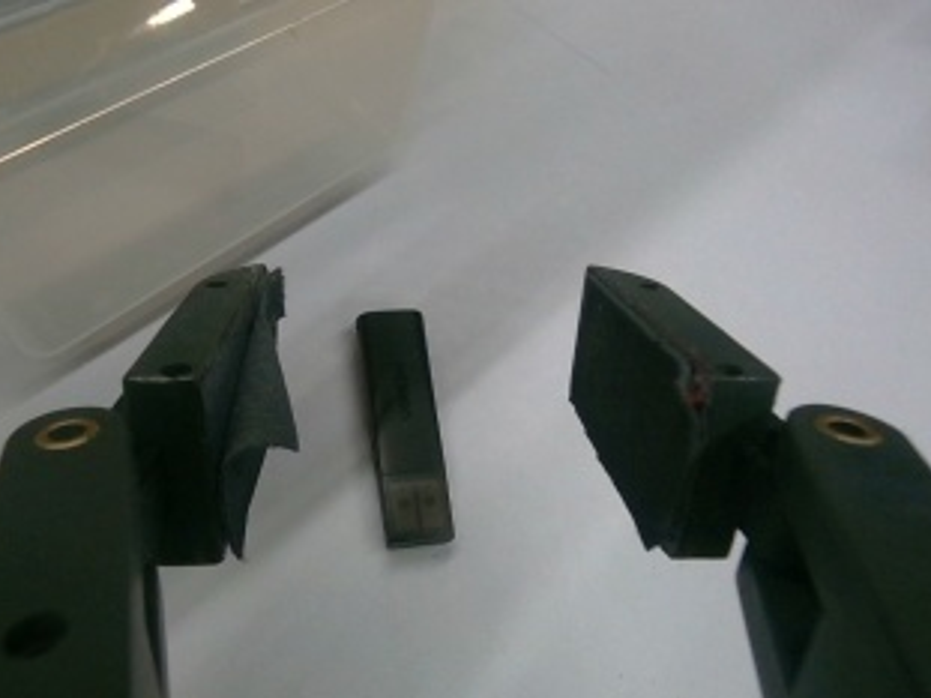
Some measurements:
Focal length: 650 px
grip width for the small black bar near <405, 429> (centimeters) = 1.8
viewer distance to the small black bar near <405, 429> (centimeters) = 16.0
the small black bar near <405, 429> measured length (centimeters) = 6.0
